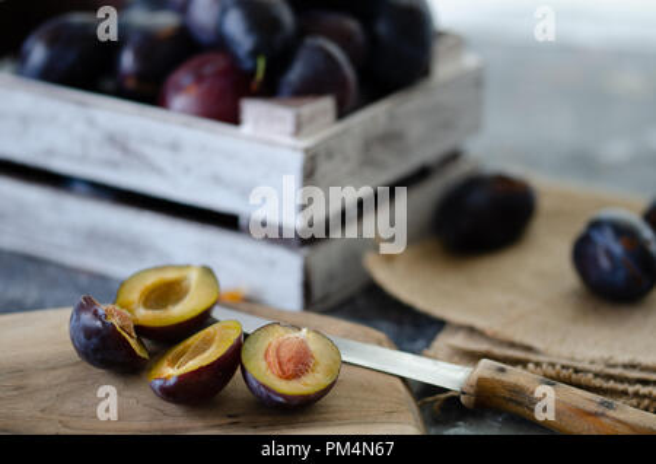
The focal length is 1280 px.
Please check if the plum half with yellow flesh at (169,301)'s width goes beyond 60 mm.
A) No
B) Yes
Answer: A
How far away does the plum half with yellow flesh at (169,301) sit from the point where this was shot?
A) 575 mm
B) 266 mm
Answer: A
Which is nearer to us in this shot, the knife blade at (373,356) or the crate side panel at (401,132)?
A) the knife blade
B) the crate side panel
Answer: A
